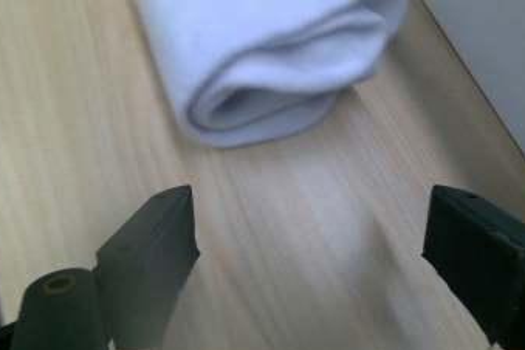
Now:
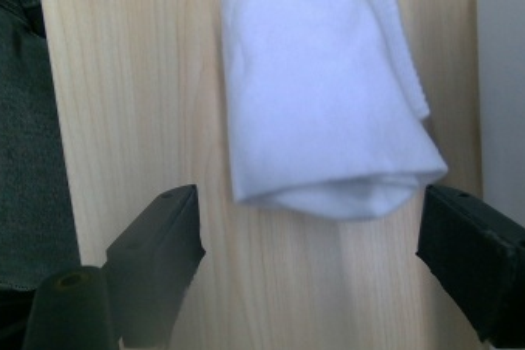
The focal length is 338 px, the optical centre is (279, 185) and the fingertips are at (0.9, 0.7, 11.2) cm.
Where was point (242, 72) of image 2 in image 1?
out of view
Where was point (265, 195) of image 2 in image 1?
[209, 82]
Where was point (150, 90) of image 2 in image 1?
[67, 68]
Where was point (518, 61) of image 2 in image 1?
out of view
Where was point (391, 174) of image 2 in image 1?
[346, 10]
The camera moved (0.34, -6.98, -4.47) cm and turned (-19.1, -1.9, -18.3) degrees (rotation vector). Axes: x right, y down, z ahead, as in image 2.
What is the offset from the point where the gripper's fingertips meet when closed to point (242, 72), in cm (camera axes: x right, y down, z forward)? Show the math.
In image 1: out of view, so can't triangulate
Depth ≈ 13.2 cm
Right of the camera = (x - centre x) × depth / focal length = (242 - 279) × 13.2 / 338 = -1.4 cm
Down from the camera = (y - centre y) × depth / focal length = (72 - 185) × 13.2 / 338 = -4.4 cm
Offset = (right, down, depth) - fingertips = (-1.4, -4.4, 13.2) - (0.9, 0.7, 11.2) = (-2.3, -5.1, 2.0) cm
If I closed now, would that point be between the fingertips? no
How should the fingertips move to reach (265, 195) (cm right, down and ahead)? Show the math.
In image 1: (209, 82)
Lens distortion: small
Corrected for the turn = (209, 82) rotated by (19.1, 1.9, 18.3) degrees = (271, -78)
Shift in y = -78 - 195 = -273 px
Pixels from centre = -78 - 185 = -263 px
Depth = (focal length × move down - pixels from centre × move ahead) / shift = (338 × (-6.98) - (-263) × (-4.47)) / (-273) = (-2359.24 - 1175.61) / (-273) = -3534.85 / (-273) = 12.9 cm
Right of the camera = (x - centre x) × depth / focal length = (265 - 279) × 12.9 / 338 = -0.5 cm
Down from the camera = (y - centre y) × depth / focal length = (195 - 185) × 12.9 / 338 = 0.4 cm
Offset = (right, down, depth) - fingertips = (-0.5, 0.4, 12.9) - (0.9, 0.7, 11.2) = (-1.4, -0.3, 1.7) cm
If I closed now, would that point be between the fingertips? no
